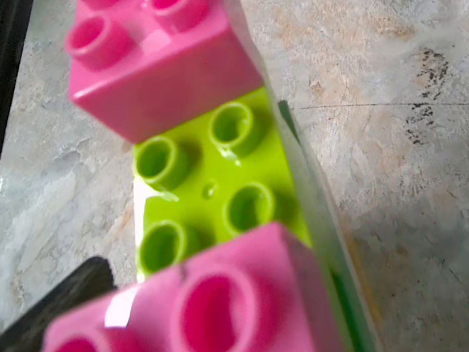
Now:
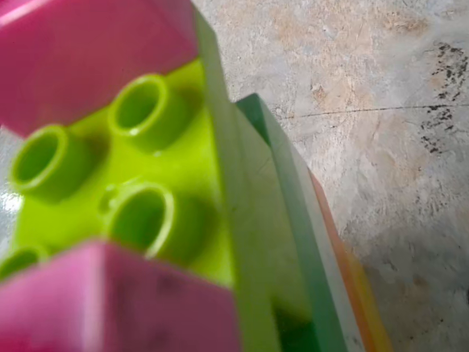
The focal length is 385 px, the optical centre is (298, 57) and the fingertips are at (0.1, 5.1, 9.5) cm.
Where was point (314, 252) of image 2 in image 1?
[332, 226]
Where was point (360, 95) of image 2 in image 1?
[353, 92]
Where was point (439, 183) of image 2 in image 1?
[420, 169]
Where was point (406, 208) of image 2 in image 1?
[392, 190]
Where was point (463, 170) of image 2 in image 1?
[440, 159]
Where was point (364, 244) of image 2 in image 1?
[355, 219]
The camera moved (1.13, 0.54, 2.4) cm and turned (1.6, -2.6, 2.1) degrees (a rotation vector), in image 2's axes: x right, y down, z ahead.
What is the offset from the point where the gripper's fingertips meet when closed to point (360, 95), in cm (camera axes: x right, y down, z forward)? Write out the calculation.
In image 1: (353, 92)
Lens distortion: small
With the camera's turn undone = (353, 92) rotated by (-1.6, 2.6, -2.1) degrees = (373, 101)
Shift in x = 373 - 360 = 13 px
Pixels from centre = 373 - 298 = 75 px
Depth = (focal length * move right - pixels from centre * move ahead) / shift = (385 * 1.13 - 75 * 2.4) / 13 = (435.05 - 180) / 13 = 255.05 / 13 = 19.6 cm
Right of the camera = (x - centre x) * depth / focal length = (360 - 298) * 19.6 / 385 = 3.2 cm
Down from the camera = (y - centre y) * depth / focal length = (95 - 57) * 19.6 / 385 = 1.9 cm
Offset = (right, down, depth) - fingertips = (3.2, 1.9, 19.6) - (0.1, 5.1, 9.5) = (3.1, -3.2, 10.1) cm
Between the fingers? no
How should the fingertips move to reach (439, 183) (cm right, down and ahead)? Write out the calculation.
In image 1: (420, 169)
Lens distortion: small
With the camera's turn undone = (420, 169) rotated by (-1.6, 2.6, -2.1) degrees = (445, 178)
Shift in x = 445 - 439 = 6 px, too small to triangulate
Depth by eye: about 16.1 cm
Right of the camera: about 5.9 cm
Down from the camera: about 4.9 cm
Offset = (right, down, depth) - fingertips = (5.9, 4.9, 16.1) - (0.1, 5.1, 9.5) = (5.8, -0.2, 6.6) cm
Between the fingers? no
